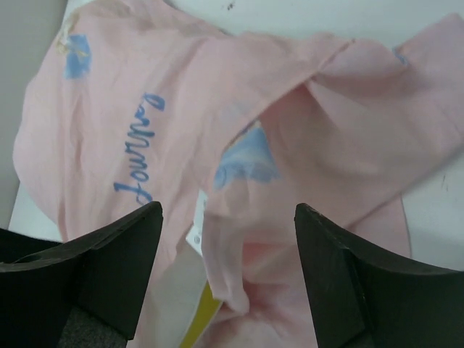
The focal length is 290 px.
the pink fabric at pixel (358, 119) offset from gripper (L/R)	Right 11.0 cm.
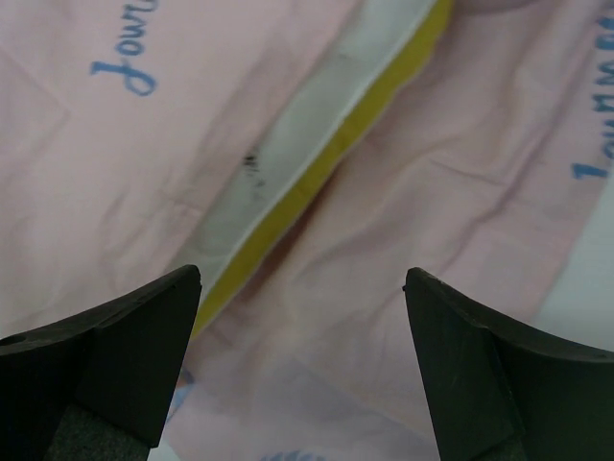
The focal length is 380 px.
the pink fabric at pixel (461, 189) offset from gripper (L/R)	Right 10.6 cm.
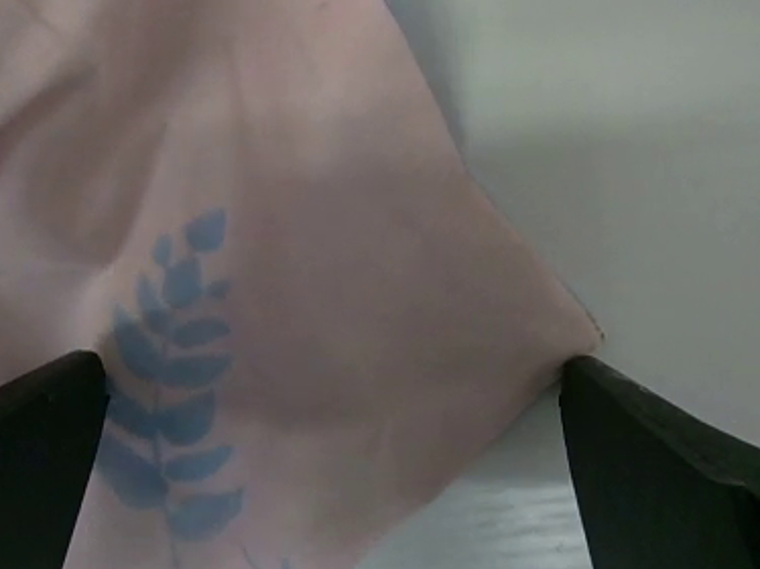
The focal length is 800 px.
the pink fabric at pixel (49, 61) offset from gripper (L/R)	Left 3.9 cm.
